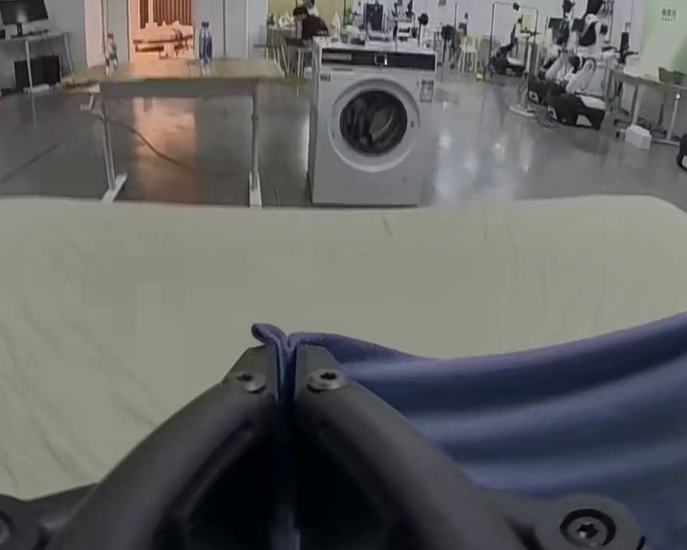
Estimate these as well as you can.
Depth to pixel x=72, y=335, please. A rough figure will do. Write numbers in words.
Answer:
fifty-five centimetres
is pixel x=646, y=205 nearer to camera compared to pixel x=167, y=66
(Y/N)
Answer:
Y
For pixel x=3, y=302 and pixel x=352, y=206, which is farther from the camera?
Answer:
pixel x=352, y=206
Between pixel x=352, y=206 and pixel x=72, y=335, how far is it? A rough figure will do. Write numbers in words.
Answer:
one hundred eighty-six centimetres
